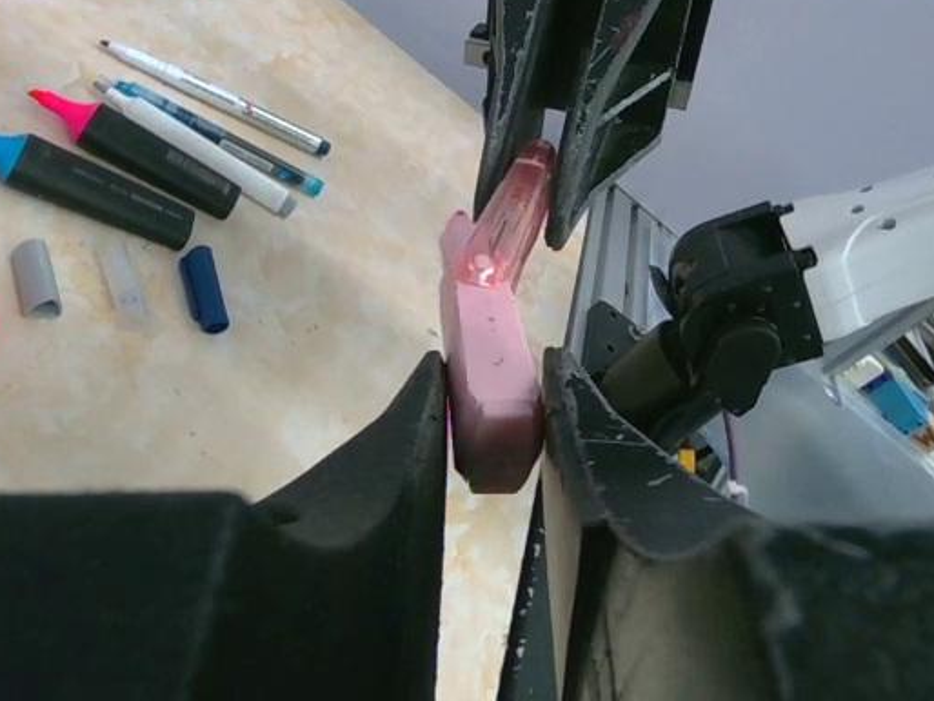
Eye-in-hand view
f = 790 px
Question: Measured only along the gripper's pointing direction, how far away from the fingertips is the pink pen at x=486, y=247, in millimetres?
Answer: About 27 mm.

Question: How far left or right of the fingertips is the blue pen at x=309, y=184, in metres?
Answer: Around 0.108 m left.

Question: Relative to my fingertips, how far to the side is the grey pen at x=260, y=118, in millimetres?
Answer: Estimate: 139 mm left.

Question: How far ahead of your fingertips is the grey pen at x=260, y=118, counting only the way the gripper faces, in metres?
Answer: Still 0.273 m.

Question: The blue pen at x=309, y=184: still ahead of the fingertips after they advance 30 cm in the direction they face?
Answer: No

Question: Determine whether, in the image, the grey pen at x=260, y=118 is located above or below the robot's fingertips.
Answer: The grey pen at x=260, y=118 appears above the robot's fingertips in the image.

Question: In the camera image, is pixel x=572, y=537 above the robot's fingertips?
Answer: No.

